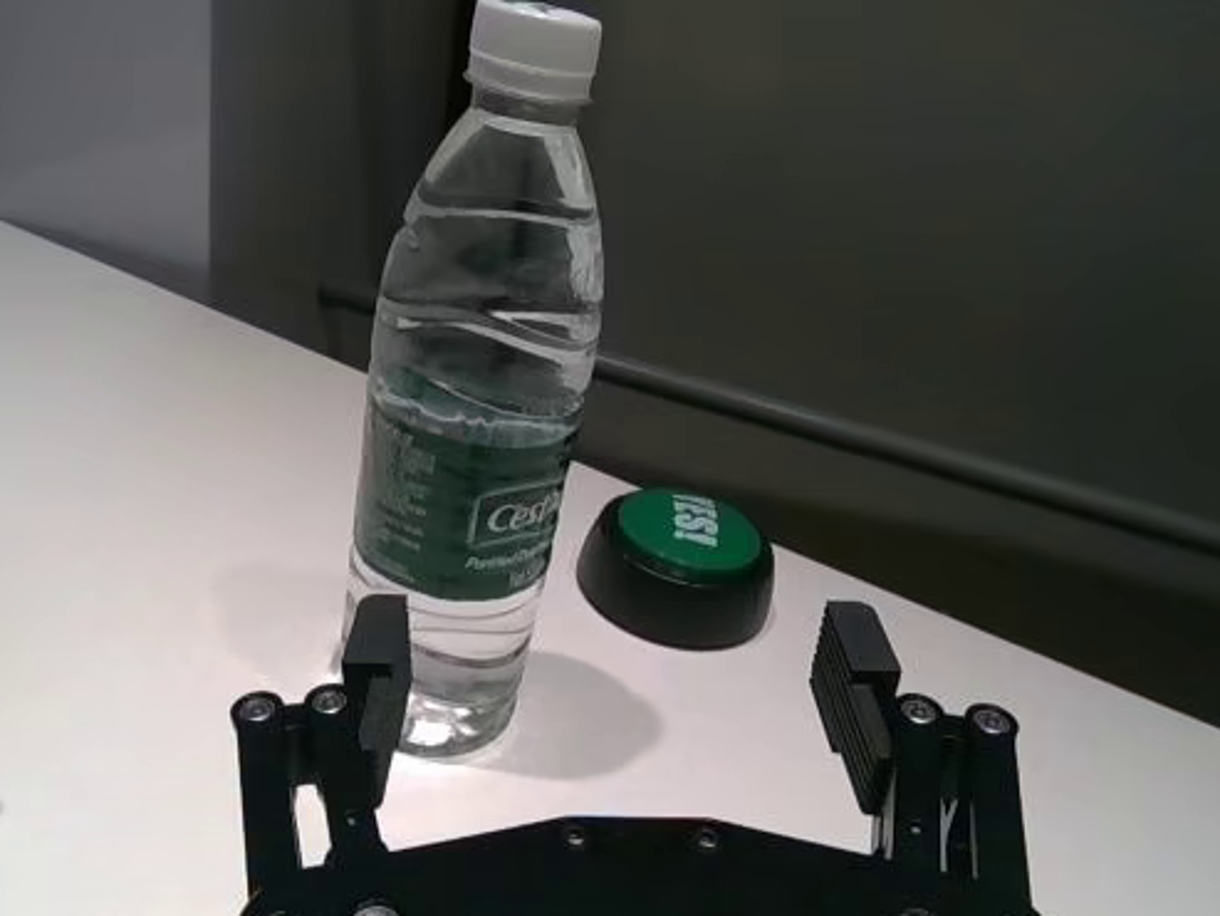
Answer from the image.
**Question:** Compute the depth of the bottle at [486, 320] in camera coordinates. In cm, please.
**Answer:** The camera is 24.5 cm from the bottle at [486, 320].

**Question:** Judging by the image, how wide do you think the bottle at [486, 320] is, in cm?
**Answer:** Best guess: 5.7 cm.

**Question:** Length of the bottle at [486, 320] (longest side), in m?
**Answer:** Estimated 0.218 m.

